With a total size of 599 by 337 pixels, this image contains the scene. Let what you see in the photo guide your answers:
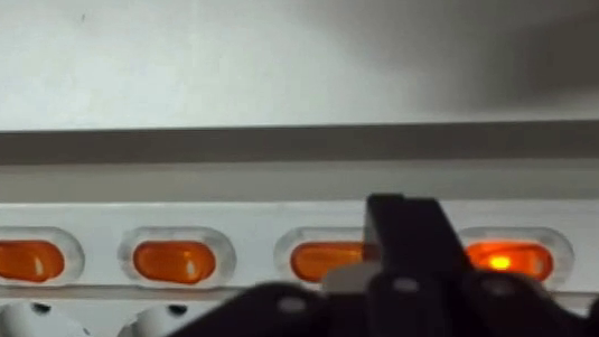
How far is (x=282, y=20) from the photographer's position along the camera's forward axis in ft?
0.739

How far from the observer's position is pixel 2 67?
239mm

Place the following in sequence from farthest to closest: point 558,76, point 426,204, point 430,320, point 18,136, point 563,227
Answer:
point 18,136, point 558,76, point 563,227, point 426,204, point 430,320

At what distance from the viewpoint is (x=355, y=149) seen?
0.776 feet

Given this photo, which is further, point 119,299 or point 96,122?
point 96,122

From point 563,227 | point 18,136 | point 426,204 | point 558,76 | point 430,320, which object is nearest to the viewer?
point 430,320

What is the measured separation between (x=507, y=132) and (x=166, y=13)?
10.0cm

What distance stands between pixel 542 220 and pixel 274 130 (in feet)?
0.258

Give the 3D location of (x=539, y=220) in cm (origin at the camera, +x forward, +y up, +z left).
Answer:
(20.1, -1.2, -5.7)

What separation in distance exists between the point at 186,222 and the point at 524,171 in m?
0.089

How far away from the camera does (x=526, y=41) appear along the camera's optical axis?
0.220 m

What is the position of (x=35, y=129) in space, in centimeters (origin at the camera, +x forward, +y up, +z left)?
(24.5, 1.2, 8.0)

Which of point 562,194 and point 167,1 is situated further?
point 167,1

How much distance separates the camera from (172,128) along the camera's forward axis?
9.47 inches

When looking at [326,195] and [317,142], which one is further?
[317,142]

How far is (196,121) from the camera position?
23.9 centimetres

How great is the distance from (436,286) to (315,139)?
11.1 centimetres

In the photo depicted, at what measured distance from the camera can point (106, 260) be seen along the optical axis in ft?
0.719

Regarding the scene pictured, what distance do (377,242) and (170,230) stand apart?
7.7cm

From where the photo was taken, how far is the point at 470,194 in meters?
0.206

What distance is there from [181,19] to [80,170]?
53 millimetres

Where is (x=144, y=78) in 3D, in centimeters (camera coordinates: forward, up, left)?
(23.6, 2.6, 4.5)

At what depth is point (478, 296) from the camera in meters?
0.127
